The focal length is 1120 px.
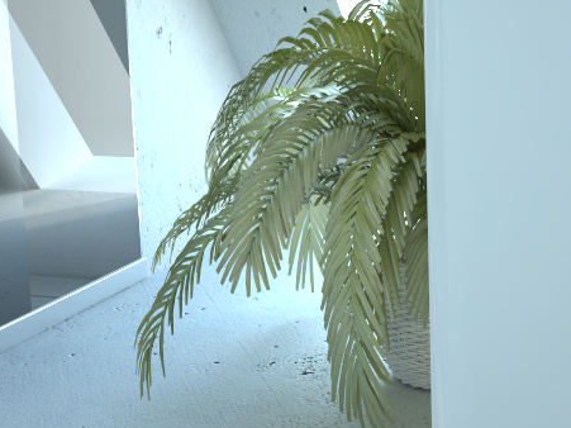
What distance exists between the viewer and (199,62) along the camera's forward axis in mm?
3431

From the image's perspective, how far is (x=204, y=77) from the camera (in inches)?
136

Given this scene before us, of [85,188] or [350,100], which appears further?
[85,188]

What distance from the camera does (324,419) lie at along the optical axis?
7.19 ft

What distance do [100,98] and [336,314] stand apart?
1.29 meters

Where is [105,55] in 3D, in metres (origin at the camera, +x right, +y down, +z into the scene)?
(-0.46, -0.42, 2.98)

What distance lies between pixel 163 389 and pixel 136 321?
0.48 meters

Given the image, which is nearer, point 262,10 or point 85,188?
point 85,188

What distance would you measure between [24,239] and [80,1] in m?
0.61

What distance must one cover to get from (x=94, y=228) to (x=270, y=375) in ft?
2.56

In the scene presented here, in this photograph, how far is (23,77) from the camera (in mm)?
2690

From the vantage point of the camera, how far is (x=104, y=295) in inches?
120

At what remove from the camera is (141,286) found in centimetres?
315

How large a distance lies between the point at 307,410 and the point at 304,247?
0.66 metres

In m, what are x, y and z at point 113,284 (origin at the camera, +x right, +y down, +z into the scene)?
(-0.45, 0.18, 3.08)

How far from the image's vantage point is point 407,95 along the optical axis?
2.16 m

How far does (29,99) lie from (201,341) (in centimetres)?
70

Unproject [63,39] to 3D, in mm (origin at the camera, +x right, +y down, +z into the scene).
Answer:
(-539, -429, 2817)

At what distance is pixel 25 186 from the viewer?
107 inches

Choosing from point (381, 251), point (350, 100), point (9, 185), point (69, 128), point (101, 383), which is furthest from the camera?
point (69, 128)

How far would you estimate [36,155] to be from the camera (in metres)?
2.75

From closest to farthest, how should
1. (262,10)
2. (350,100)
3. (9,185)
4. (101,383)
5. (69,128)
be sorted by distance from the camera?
(350,100), (101,383), (9,185), (69,128), (262,10)
